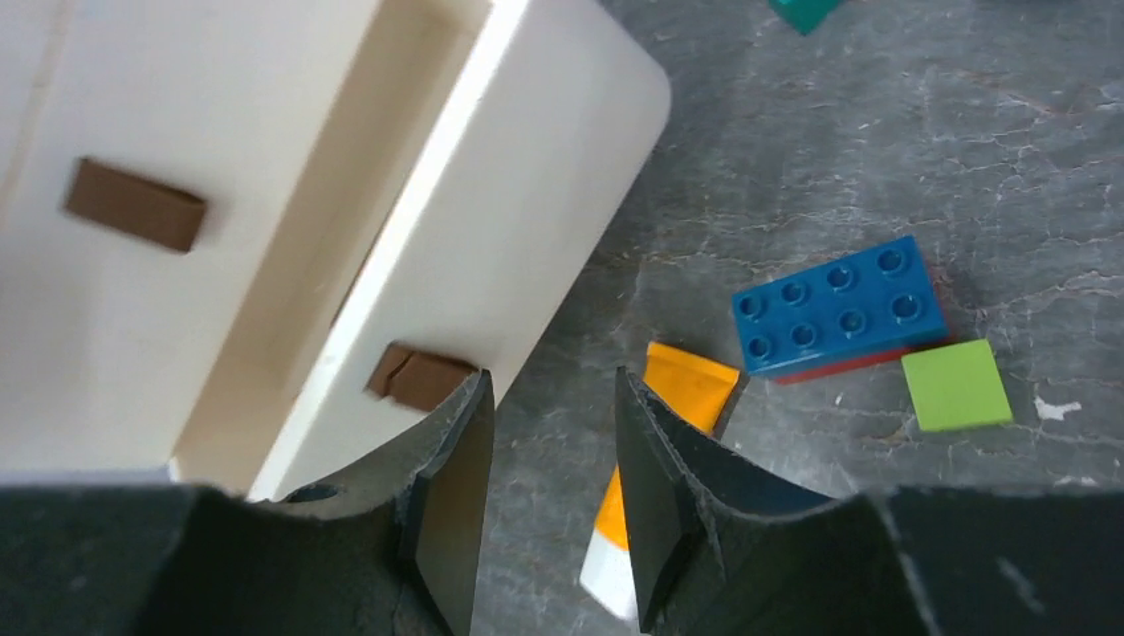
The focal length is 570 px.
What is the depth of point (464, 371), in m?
0.20
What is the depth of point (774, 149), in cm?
26.0
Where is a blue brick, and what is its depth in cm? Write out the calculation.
Location: (848, 310)
Opposite edges: (819, 265), (850, 358)
Span in the image = √((850 - 819)² + (358 - 265)²) = 98 px
Real span ≈ 3.3 cm
Distance from the camera = focal length × real span / span in the image = 570 × 3.3 / 98 = 19.2 cm
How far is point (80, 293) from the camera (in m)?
0.20
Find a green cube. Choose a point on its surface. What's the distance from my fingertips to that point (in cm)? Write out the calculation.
Where the fingertips would meet: at (552, 384), depth ≈ 15.0 cm
Green cube: at (953, 380), depth ≈ 17.9 cm
Forward = object depth - fingertip depth = 17.9 - 15.0 = 2.9 cm
Right of the fingertips ≈ 12.6 cm
Down from the fingertips ≈ 0.2 cm
Total distance = √(forward² + right² + down²) = √(2.9² + 12.6² + 0.2²) = 12.9 cm
